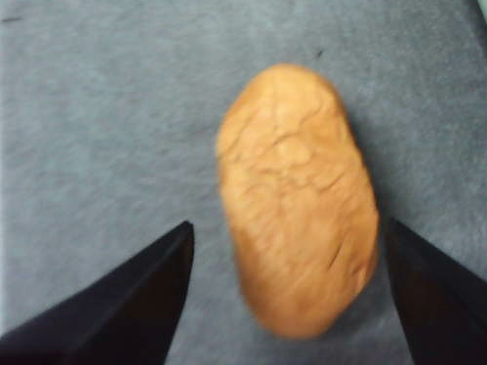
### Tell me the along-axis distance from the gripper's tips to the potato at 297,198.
about 0.6 in

